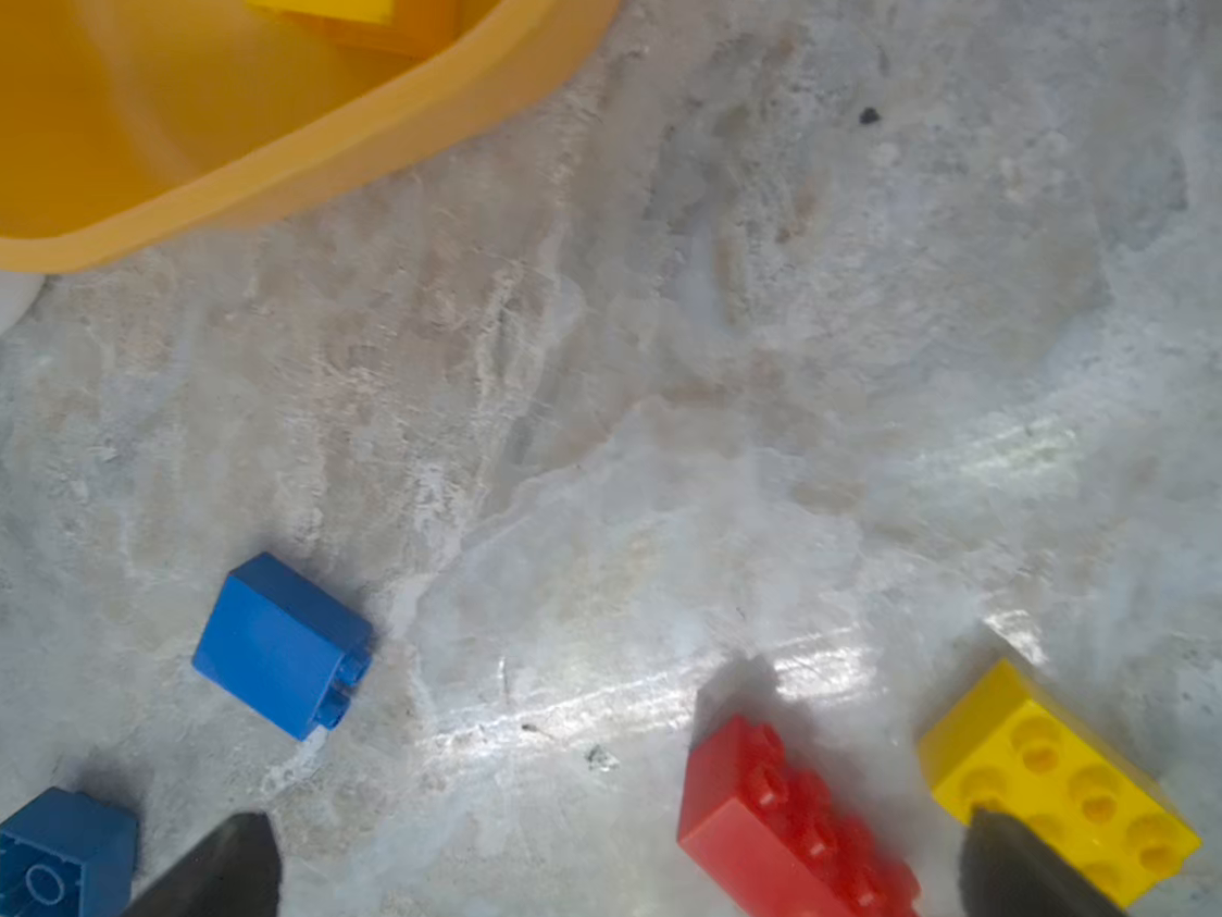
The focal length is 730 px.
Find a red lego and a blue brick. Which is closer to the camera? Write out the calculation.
Red lego: at (787, 856), depth: about 16.7 cm
Blue brick: at (287, 643), depth: about 19.8 cm
Depths: 16.7 < 19.8
Closer to the camera: red lego
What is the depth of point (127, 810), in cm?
23.9
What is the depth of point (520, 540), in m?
0.20
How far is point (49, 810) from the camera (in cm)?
23.0
